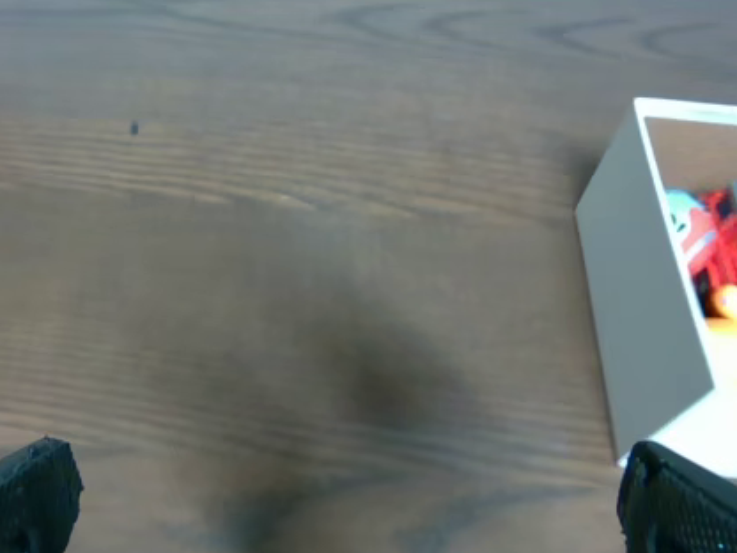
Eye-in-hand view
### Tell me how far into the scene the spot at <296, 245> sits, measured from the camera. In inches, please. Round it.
About 15 in from the camera.

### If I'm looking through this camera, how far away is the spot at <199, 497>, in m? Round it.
About 0.30 m.

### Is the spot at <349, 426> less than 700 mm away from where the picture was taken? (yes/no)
Yes

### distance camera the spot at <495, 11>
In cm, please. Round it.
Somewhere near 57 cm.

